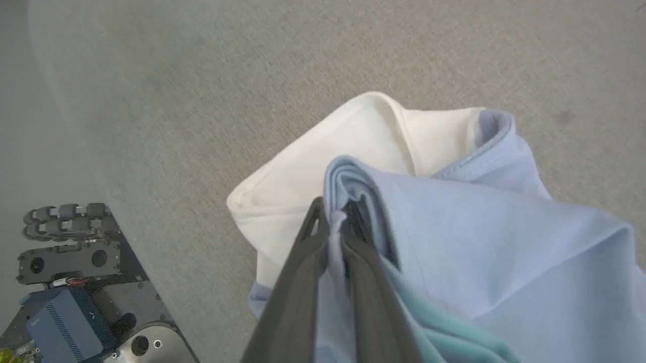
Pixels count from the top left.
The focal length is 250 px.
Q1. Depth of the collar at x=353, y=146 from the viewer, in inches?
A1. 7

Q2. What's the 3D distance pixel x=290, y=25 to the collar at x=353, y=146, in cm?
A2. 11

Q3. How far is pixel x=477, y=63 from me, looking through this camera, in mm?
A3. 178

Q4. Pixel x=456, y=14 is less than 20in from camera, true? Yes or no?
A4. Yes

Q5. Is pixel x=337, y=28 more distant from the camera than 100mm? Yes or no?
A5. Yes

